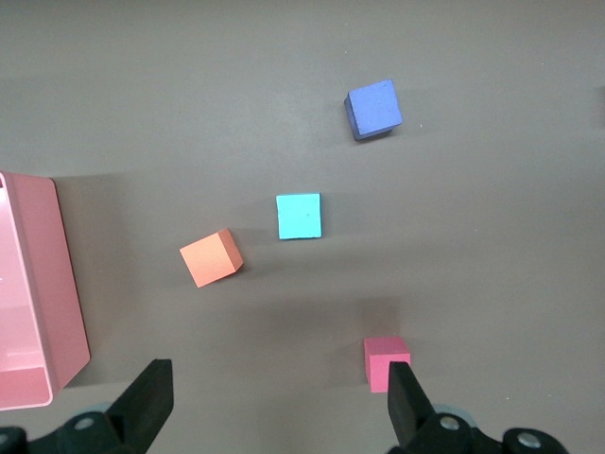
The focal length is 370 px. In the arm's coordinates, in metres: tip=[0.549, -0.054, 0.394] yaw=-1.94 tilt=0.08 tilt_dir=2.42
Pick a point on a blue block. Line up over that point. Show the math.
Blue block: pixel (372, 106)
Spot straight below the gripper: (304, 237)
Offset right in the picture ≈ 0.093 m
Offset up in the picture ≈ 0.171 m
Picture right, in the arm's axes = (cos(yaw), sin(yaw)) = (cos(-1.94), sin(-1.94)) = (-0.361, -0.933)
Picture up, in the arm's axes = (-sin(yaw), cos(yaw)) = (0.933, -0.361)
Move = offset right * picture right + offset up * picture up = 0.093 * (-0.361, -0.933) + 0.171 * (0.933, -0.361) = (0.126, -0.148) m
New position = tip + move = (0.549, -0.054) + (0.126, -0.148) = (0.675, -0.202) m
Distance to move = sqrt(0.126^2 + (-0.148)^2) = 0.194 m
Lined up to begin with (within 0.02 m)? 0.194 >= 0.02, so no
